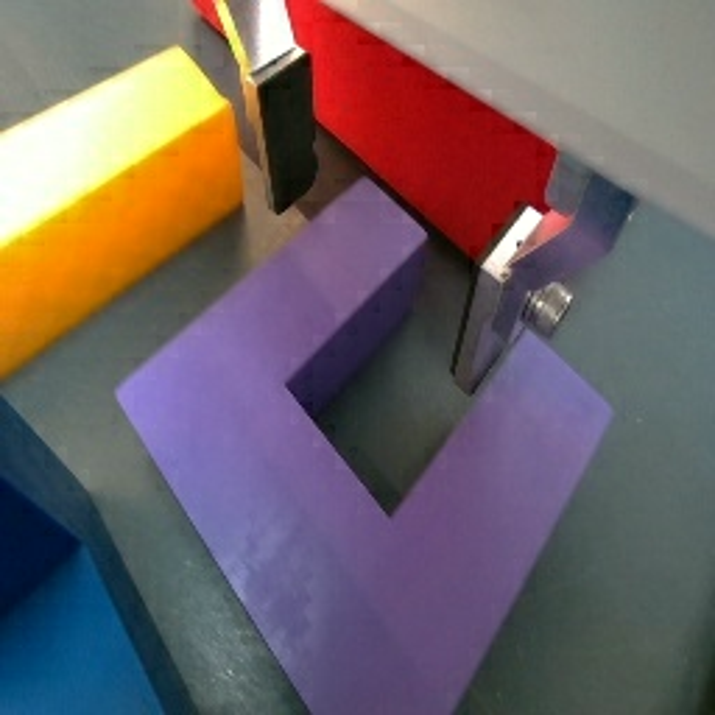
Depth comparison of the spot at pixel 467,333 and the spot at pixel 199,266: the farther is the spot at pixel 199,266.
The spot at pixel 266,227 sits 185 millimetres from the camera.
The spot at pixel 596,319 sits 177 millimetres from the camera.
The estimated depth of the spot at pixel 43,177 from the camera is 138 millimetres.
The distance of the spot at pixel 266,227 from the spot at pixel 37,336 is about 89 millimetres.
